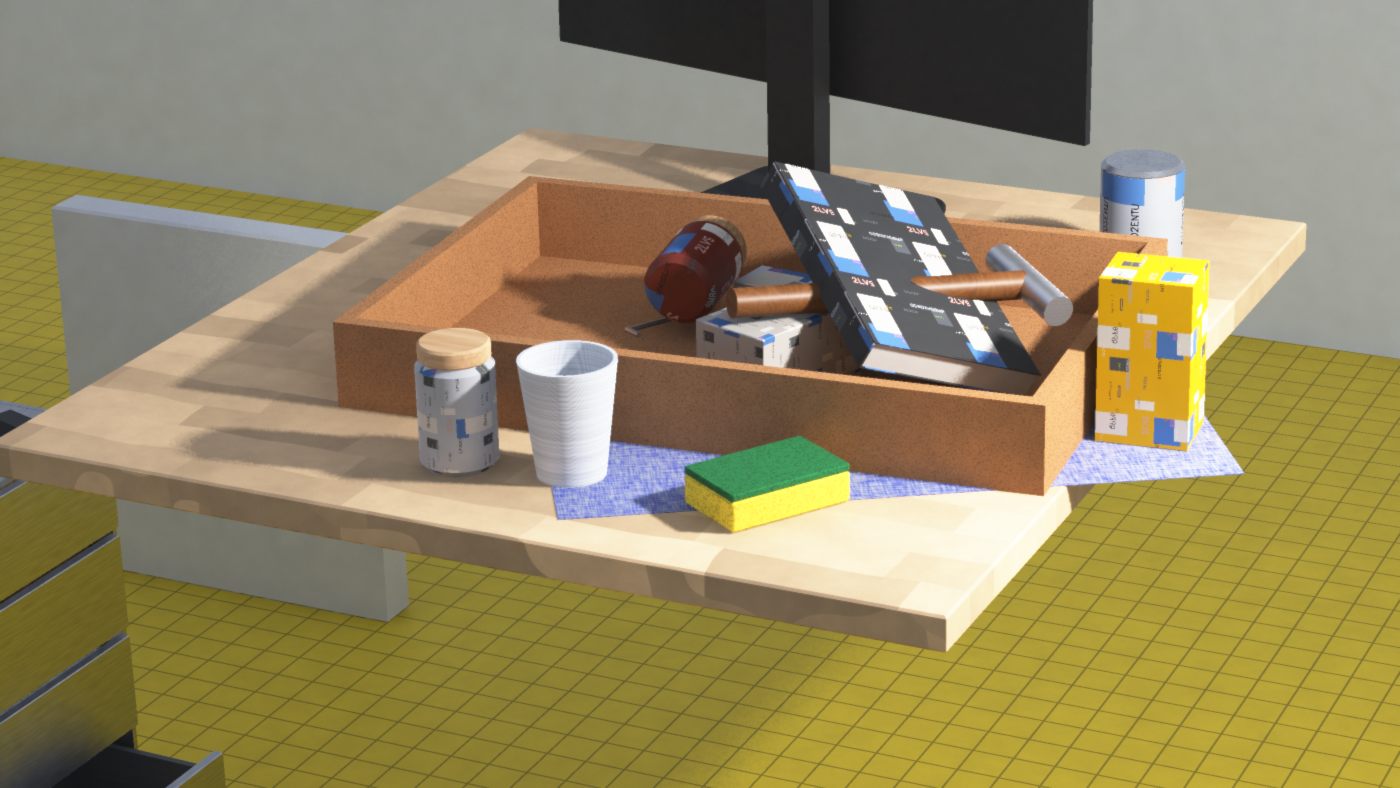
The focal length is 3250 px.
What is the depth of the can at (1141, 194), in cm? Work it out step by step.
Actual size: about 8.1 cm
Endpoints: (1140, 235), (1143, 149)
Size in the image = sqrt((1143 - 1140)^2 + (235 - 149)^2) = 86 px
Distance from the camera = focal length * actual size / size in the image = 3250 * 8.1 / 86 = 306.1 cm
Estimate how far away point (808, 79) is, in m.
3.028
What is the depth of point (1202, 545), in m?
4.653
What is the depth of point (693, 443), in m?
2.575
